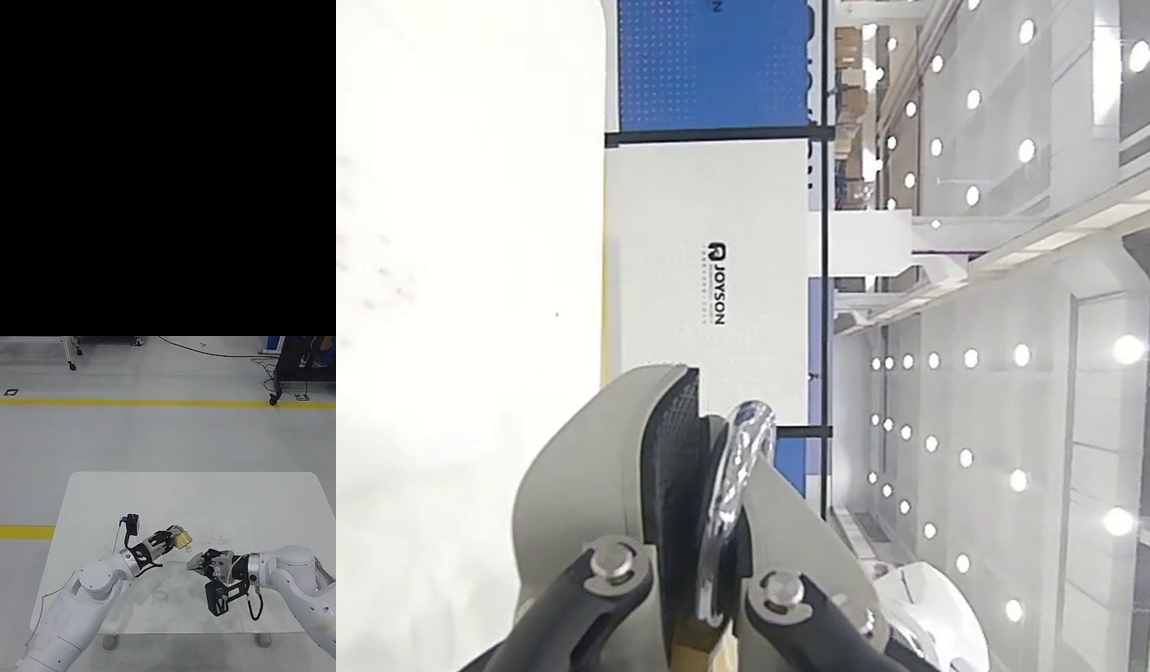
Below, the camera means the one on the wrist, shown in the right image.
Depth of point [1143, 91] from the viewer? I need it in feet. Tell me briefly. The camera sees point [1143, 91] at a depth of 23.9 ft.
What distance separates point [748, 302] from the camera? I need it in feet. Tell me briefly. The distance from the camera to point [748, 302] is 10.3 ft.
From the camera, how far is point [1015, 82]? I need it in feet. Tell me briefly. Point [1015, 82] lies at roughly 28.8 ft from the camera.
